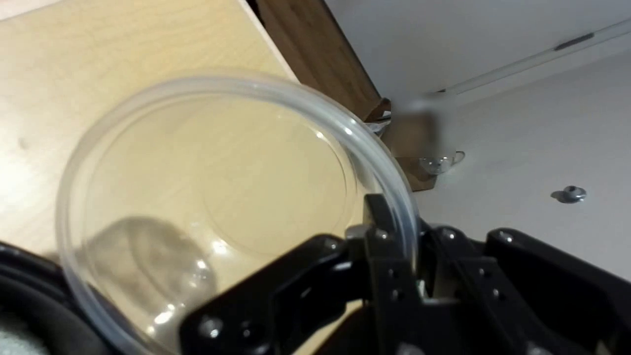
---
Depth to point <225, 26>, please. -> Around 0.433m
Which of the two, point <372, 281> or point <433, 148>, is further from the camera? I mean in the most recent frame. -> Point <433, 148>
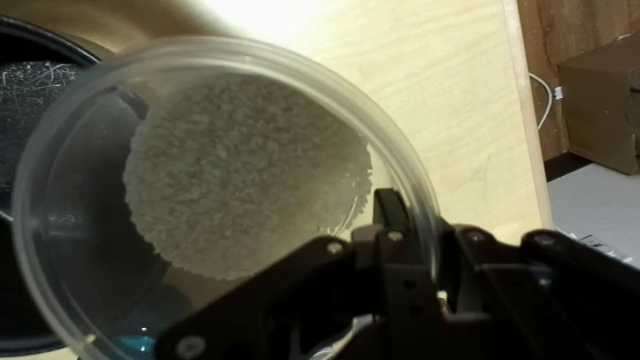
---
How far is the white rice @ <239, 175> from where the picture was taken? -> Around 0.181m
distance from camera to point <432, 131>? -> Around 0.499m
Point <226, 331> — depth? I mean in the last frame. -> Around 0.095m
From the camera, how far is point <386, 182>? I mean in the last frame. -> Around 0.179m
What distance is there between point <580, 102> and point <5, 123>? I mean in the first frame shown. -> Around 1.995m
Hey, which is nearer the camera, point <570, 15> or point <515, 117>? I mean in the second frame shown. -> Point <515, 117>
